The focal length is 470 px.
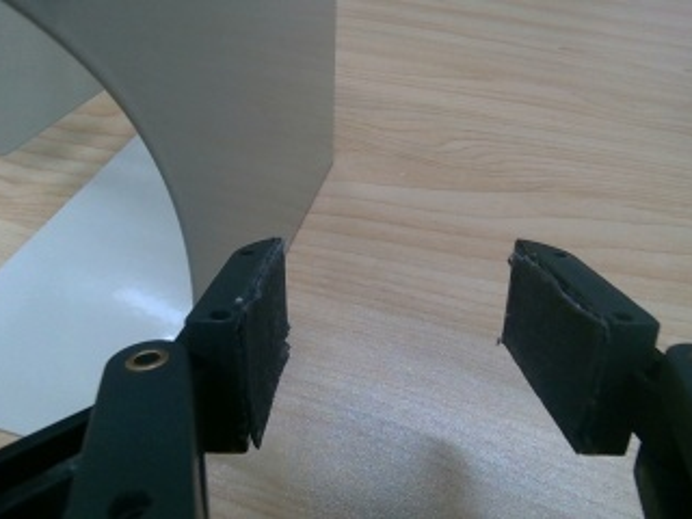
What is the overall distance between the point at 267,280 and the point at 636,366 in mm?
62

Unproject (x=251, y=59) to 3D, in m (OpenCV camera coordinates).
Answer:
(-0.021, -0.044, 0.104)

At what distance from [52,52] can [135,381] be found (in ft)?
0.647

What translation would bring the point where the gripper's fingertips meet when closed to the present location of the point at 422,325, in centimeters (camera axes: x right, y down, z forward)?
(1.2, 1.4, 3.5)

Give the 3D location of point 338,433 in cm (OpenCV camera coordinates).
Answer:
(-0.2, 4.6, 12.3)

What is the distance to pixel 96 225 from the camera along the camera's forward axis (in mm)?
172

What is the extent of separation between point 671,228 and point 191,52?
0.189 m

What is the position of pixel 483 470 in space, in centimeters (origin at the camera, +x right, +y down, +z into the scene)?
(3.5, 5.3, 11.8)

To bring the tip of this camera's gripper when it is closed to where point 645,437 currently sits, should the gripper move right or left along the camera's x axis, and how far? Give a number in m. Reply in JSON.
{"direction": "right", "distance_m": 0.032}

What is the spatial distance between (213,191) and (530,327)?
71 mm

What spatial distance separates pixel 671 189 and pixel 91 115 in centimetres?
26.5

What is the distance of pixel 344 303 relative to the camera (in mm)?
152

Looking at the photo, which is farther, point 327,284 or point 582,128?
point 582,128

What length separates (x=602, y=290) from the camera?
7.8 centimetres

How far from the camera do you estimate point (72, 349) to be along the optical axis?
137 millimetres

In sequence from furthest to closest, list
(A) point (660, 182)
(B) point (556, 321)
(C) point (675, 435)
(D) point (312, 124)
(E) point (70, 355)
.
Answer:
(A) point (660, 182)
(D) point (312, 124)
(E) point (70, 355)
(B) point (556, 321)
(C) point (675, 435)

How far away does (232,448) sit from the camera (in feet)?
0.248

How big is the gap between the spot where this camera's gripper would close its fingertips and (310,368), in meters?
0.041

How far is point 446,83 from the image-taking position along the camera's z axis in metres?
0.260

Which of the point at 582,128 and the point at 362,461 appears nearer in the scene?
the point at 362,461

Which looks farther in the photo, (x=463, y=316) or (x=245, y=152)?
(x=463, y=316)

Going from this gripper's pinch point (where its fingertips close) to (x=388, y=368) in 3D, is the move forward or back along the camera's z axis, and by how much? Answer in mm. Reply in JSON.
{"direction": "forward", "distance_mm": 24}

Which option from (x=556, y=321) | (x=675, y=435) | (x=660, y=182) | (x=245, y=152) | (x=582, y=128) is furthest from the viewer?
(x=582, y=128)

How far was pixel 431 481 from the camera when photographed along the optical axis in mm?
115

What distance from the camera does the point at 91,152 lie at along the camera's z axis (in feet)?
0.665

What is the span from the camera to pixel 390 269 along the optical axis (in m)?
0.163

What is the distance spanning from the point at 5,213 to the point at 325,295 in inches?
4.88
